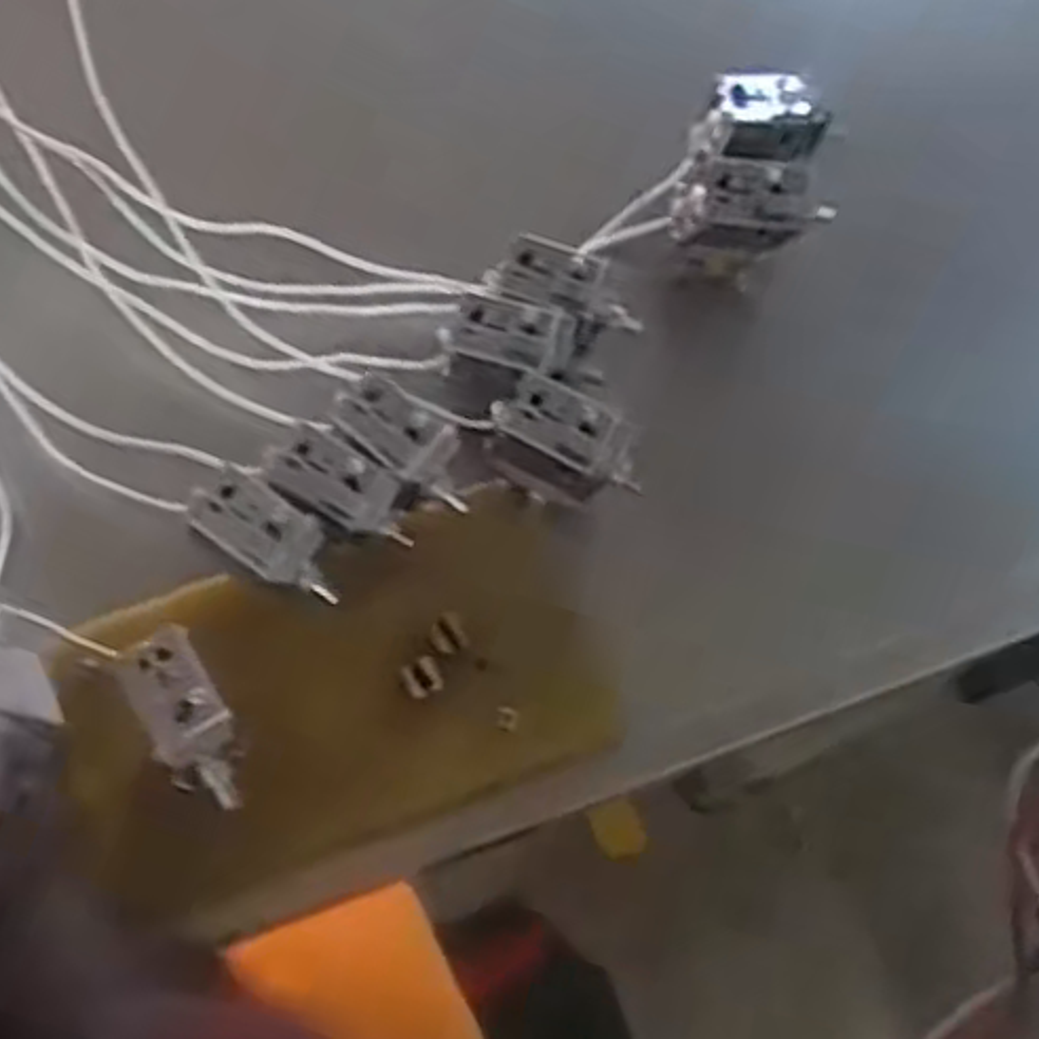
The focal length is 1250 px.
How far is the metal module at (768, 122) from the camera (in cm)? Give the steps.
Opposite edges: (696, 120), (829, 125)
Physical span ≈ 4.7 cm
Span in the image = sqrt((829 - 696)^2 + (125 - 120)^2) = 133 px
Distance = focal length * physical span / span in the image = 1250 * 4.7 / 133 = 44.2 cm
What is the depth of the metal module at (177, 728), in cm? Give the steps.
Opposite edges: (140, 641), (235, 810)
Physical span ≈ 5.6 cm
Span in the image = sqrt((235 - 140)^2 + (810 - 641)^2) = 194 px
Distance = focal length * physical span / span in the image = 1250 * 5.6 / 194 = 36.1 cm
